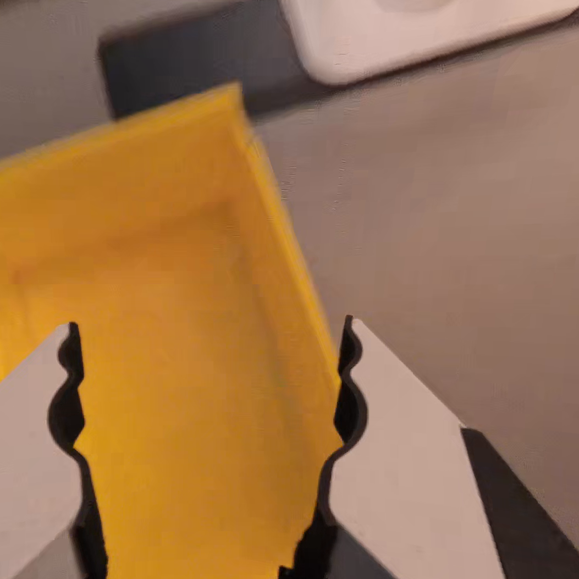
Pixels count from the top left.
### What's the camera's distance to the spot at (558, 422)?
Around 13.2in.

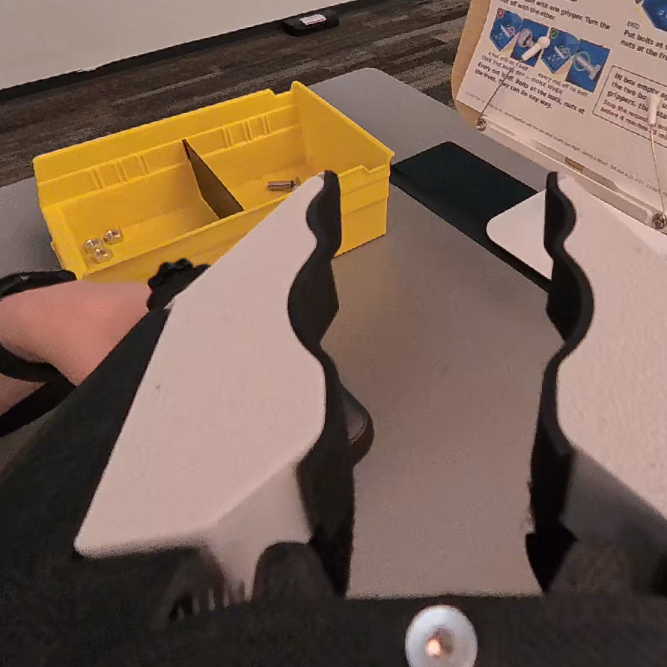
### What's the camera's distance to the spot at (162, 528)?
Around 2.9in.

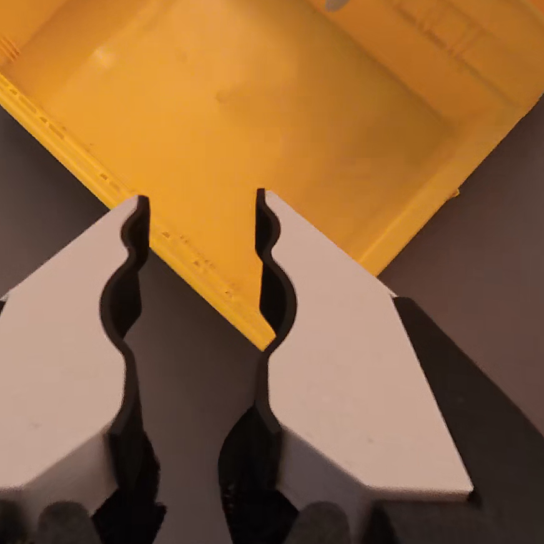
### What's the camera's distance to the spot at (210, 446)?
Around 13.3in.

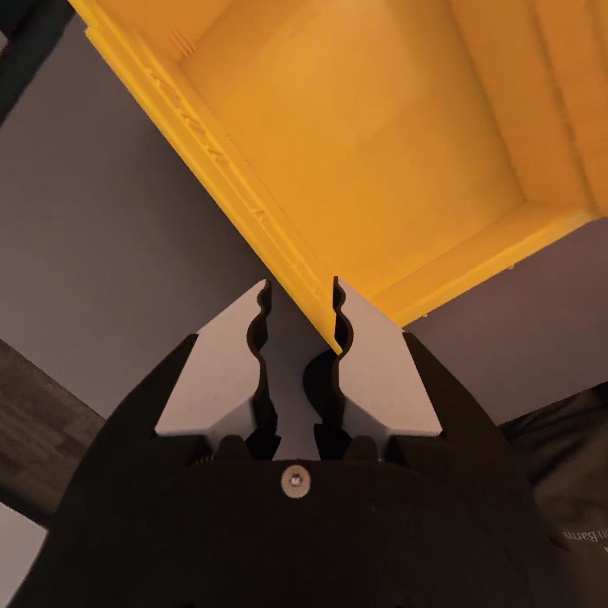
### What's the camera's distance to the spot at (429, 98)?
Around 8.1in.

